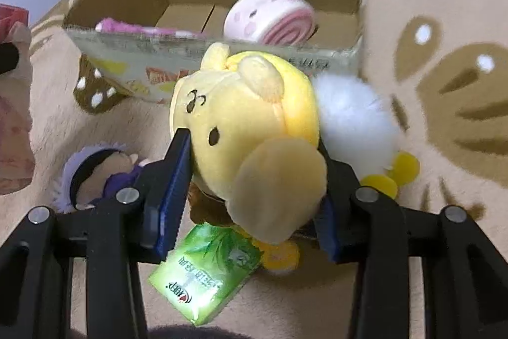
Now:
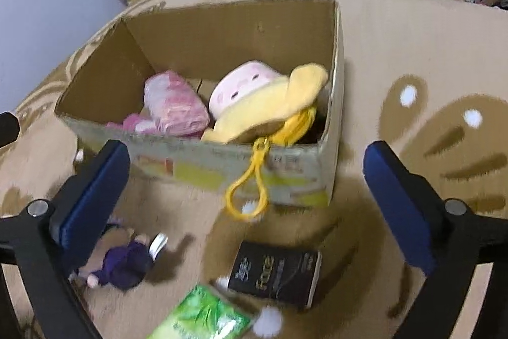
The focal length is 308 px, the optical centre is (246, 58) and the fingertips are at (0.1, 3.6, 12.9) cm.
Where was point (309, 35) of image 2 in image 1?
out of view
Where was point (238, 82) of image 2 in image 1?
[257, 1]
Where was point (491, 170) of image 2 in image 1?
[502, 115]
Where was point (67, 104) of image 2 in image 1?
[75, 17]
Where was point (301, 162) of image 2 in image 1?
[331, 66]
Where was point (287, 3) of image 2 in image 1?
out of view
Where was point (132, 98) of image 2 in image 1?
[143, 16]
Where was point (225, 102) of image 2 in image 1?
[243, 20]
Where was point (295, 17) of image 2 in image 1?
out of view
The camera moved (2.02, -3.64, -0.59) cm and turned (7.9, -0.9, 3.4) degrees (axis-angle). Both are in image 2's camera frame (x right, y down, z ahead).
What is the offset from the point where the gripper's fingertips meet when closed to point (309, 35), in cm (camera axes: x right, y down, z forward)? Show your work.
Match in image 1: out of view, so can't triangulate
Depth ≈ 28.5 cm
Right of the camera = (x - centre x) · depth / focal length = (309 - 246) · 28.5 / 308 = 5.8 cm
Down from the camera = (y - centre y) · depth / focal length = (35 - 58) · 28.5 / 308 = -2.1 cm
Offset = (right, down, depth) - fingertips = (5.8, -2.1, 28.5) - (0.1, 3.6, 12.9) = (5.7, -5.7, 15.6) cm
Would closing now pinch that exact spot? no
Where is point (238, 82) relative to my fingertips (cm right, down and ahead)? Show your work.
Match in image 1: (257, 1)
Lens distortion: small
Without the rotation = (257, 1) rotated by (-7.9, 0.9, -3.4) degrees = (260, 43)
Parallax in y = 43 - 82 = -39 px
Pixels from centre = 43 - 58 = -15 px
Depth = (focal length · move down - pixels from centre · move ahead) / parallax = (308 · (-3.64) - (-15) · (-0.59)) / (-39) = (-1121.12 - 8.85) / (-39) = -1129.97 / (-39) = 29.0 cm
Right of the camera = (x - centre x) · depth / focal length = (238 - 246) · 29.0 / 308 = -0.8 cm
Down from the camera = (y - centre y) · depth / focal length = (82 - 58) · 29.0 / 308 = 2.3 cm
Offset = (right, down, depth) - fingertips = (-0.8, 2.3, 29.0) - (0.1, 3.6, 12.9) = (-0.9, -1.3, 16.1) cm
Would closing now pinch that exact spot? no
